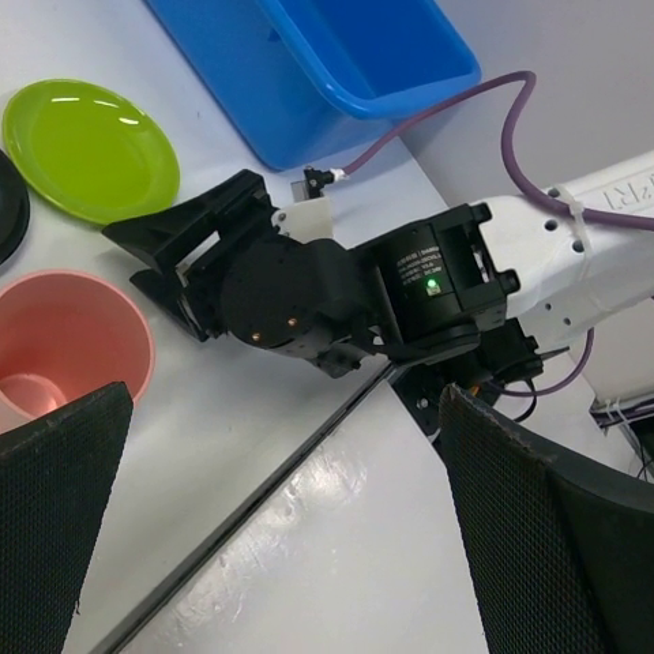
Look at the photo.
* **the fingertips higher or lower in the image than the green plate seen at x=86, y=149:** lower
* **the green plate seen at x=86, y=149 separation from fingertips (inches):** 16.3
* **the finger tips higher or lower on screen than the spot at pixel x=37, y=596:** higher
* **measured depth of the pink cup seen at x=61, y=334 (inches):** 12.9
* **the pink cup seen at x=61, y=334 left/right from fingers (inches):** left: 5.6
